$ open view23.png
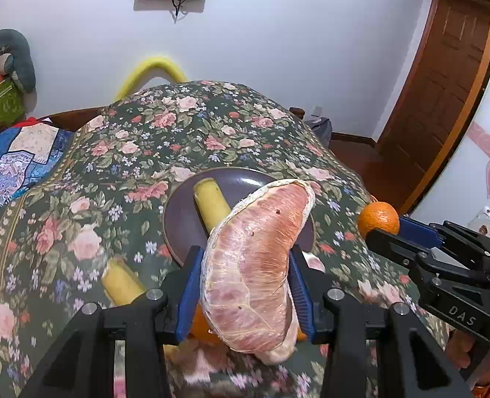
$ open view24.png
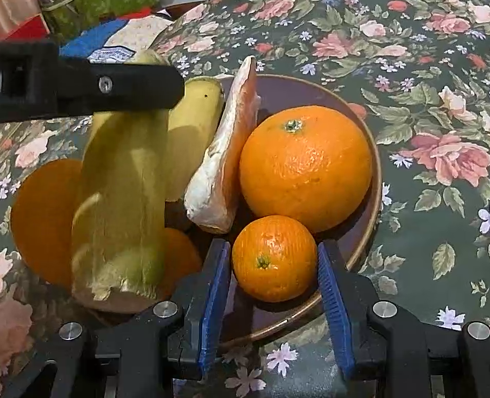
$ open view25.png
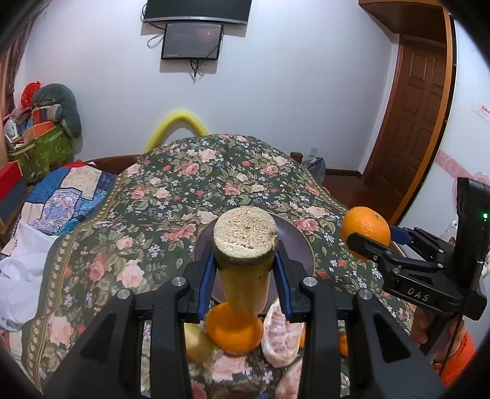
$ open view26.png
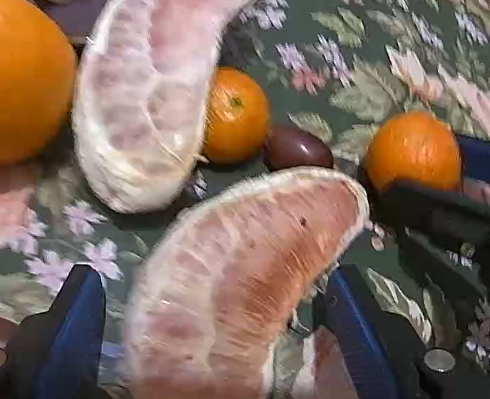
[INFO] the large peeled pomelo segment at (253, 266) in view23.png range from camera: 10.0 centimetres
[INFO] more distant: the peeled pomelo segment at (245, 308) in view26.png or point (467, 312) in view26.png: point (467, 312) in view26.png
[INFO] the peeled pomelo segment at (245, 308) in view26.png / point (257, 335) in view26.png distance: 0.9 centimetres
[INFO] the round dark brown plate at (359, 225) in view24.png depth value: 13.5 centimetres
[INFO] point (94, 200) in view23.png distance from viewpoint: 26.6 centimetres
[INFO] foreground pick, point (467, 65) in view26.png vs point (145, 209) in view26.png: point (145, 209) in view26.png
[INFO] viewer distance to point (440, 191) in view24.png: 15.0 centimetres
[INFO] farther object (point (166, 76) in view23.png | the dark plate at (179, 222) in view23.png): point (166, 76) in view23.png
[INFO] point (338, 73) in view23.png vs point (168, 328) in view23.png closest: point (168, 328) in view23.png
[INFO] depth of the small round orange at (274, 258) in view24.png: 11.0 centimetres
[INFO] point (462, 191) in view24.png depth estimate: 14.5 centimetres
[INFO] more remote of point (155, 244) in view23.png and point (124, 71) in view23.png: point (124, 71) in view23.png
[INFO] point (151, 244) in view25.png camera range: 28.2 centimetres
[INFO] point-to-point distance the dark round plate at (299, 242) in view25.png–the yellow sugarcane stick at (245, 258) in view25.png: 25.3 centimetres
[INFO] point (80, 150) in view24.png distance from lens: 24.3 centimetres
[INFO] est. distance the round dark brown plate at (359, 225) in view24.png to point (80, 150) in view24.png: 22.5 centimetres
